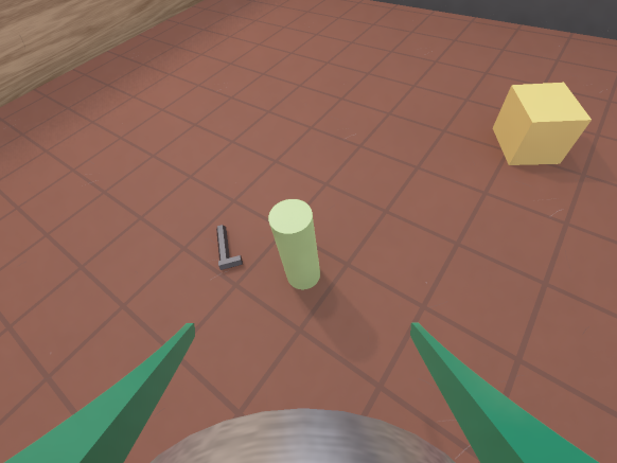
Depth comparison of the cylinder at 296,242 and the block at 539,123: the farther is the block.
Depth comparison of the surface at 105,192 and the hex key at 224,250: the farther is the surface at 105,192.
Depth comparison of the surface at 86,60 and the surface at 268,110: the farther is the surface at 86,60.
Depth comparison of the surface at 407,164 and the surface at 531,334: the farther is the surface at 407,164.
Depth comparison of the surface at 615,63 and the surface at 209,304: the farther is the surface at 615,63.
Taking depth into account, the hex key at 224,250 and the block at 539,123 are 25.8 centimetres apart.
